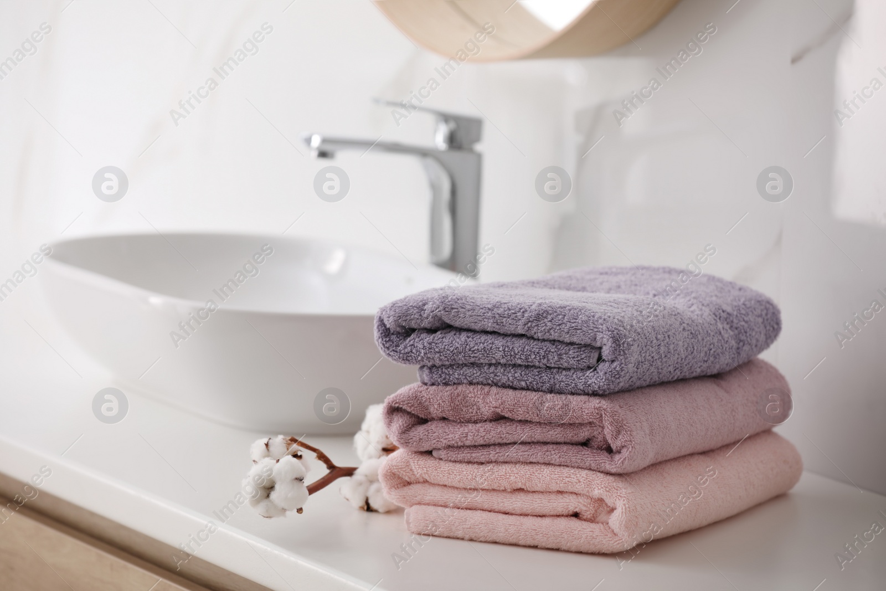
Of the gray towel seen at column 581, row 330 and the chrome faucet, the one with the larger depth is the chrome faucet.
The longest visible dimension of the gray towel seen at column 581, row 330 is 29 centimeters.
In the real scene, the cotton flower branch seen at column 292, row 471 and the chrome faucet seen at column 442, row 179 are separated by 57 centimeters, point to point.
